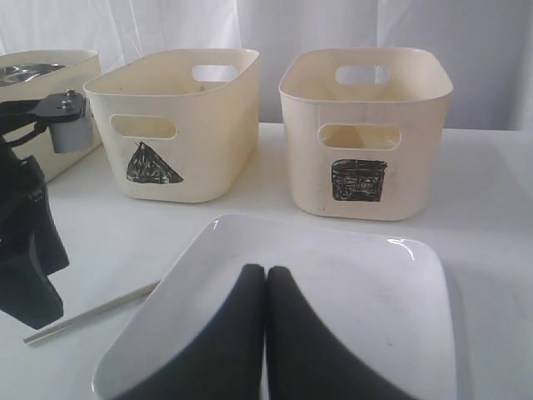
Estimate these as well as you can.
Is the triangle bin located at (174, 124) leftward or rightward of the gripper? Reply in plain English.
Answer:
Measured against the claw, the triangle bin located at (174, 124) lies left.
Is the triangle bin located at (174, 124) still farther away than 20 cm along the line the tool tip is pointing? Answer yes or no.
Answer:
Yes
